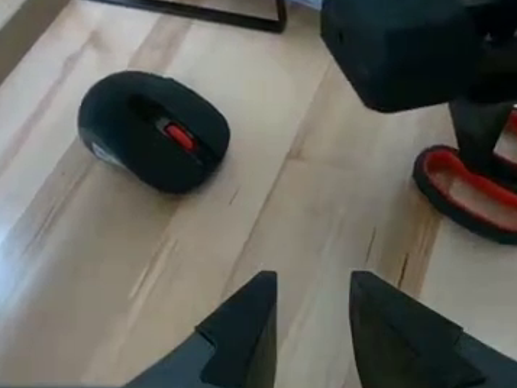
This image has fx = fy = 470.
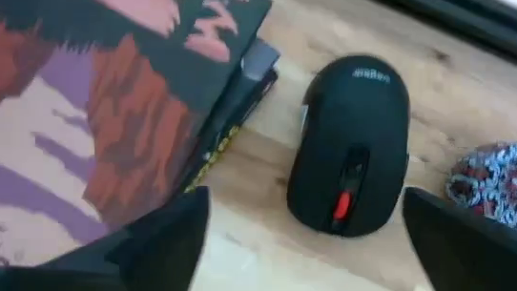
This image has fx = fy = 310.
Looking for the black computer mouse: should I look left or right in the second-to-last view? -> left
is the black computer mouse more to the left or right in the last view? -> right
